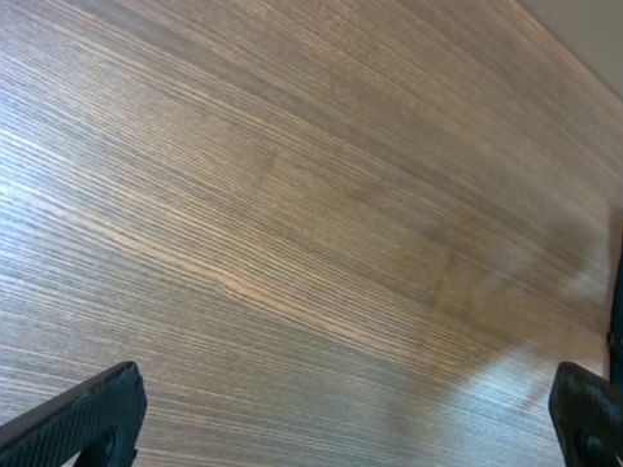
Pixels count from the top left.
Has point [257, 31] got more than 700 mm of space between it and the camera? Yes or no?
no
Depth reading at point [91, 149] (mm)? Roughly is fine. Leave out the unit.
251
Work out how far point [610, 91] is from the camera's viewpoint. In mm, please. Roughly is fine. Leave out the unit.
465
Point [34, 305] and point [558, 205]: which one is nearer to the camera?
point [34, 305]
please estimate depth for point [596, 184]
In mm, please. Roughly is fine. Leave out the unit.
433
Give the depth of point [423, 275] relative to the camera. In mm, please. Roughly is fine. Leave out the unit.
330
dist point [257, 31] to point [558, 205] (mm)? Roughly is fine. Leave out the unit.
327
